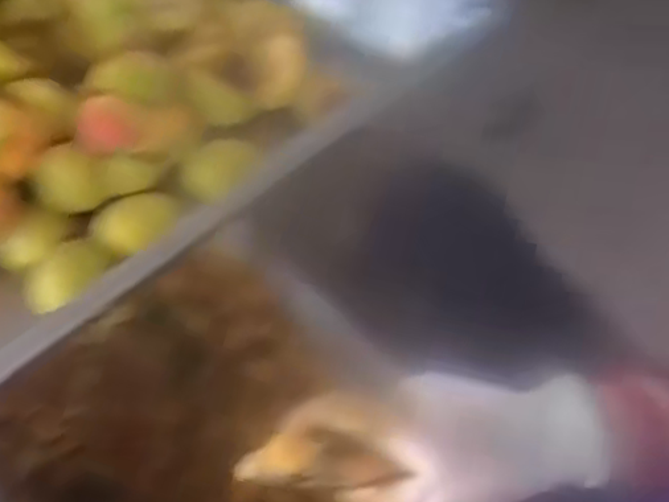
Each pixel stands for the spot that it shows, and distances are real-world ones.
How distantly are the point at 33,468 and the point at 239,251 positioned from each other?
0.283m

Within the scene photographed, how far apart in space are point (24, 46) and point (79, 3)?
0.202 ft

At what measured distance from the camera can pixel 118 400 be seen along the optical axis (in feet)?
2.636

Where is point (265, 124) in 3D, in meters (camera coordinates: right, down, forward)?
(-0.062, -0.113, 0.696)

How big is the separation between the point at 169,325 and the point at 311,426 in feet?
1.349

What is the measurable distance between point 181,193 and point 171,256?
89 millimetres

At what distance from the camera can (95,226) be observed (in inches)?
24.32

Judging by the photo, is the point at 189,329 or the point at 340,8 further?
the point at 189,329

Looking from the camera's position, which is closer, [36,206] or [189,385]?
[36,206]

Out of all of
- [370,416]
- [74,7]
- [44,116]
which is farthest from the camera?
[74,7]

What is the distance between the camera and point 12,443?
75.6 centimetres

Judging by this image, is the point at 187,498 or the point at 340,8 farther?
the point at 187,498

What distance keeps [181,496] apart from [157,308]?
7.39 inches

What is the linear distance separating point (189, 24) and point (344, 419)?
42.1 centimetres

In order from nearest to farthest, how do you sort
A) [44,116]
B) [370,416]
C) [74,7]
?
1. [370,416]
2. [44,116]
3. [74,7]

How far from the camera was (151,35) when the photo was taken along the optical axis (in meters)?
0.703

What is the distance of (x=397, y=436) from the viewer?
43.7 centimetres

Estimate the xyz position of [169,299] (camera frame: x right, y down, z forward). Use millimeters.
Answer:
(-173, 50, 833)

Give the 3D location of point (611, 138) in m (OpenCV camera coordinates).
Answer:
(0.505, -0.208, 1.435)

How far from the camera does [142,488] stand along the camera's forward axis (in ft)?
2.562

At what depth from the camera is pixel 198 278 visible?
83.7 cm

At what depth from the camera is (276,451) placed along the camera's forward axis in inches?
17.59

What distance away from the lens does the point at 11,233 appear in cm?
60.4
